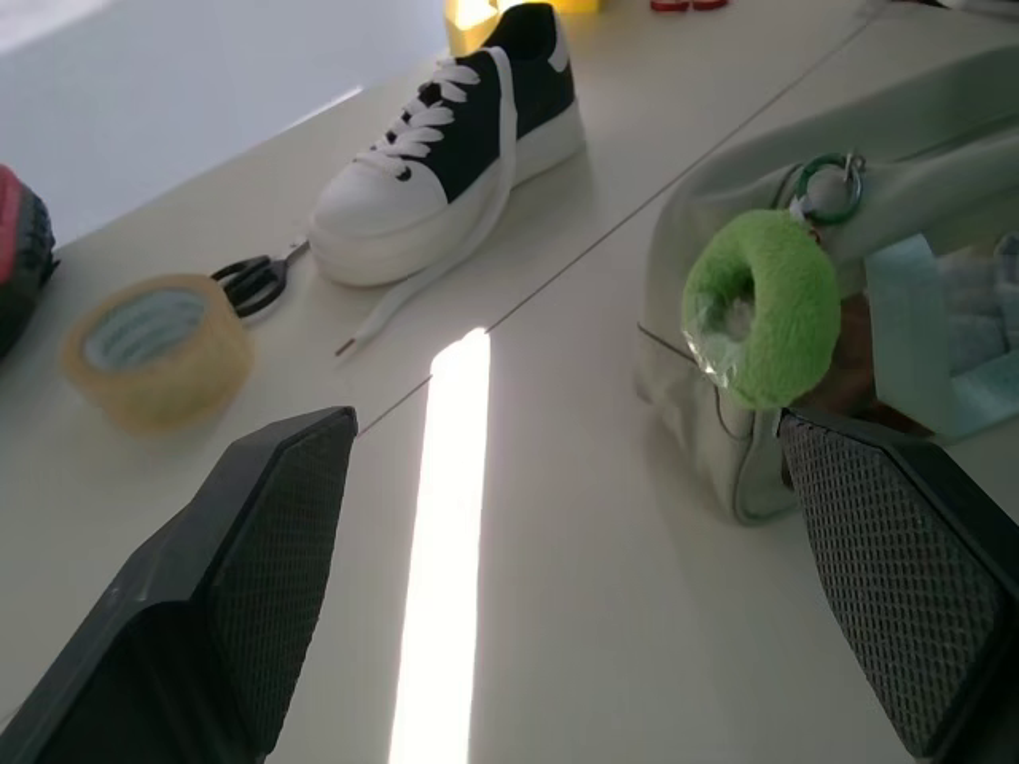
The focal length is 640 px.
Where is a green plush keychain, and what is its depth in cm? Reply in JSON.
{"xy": [761, 306], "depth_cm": 19.0}
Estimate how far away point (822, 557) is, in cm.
9.1
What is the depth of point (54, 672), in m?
0.05
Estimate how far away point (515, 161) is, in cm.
49.3
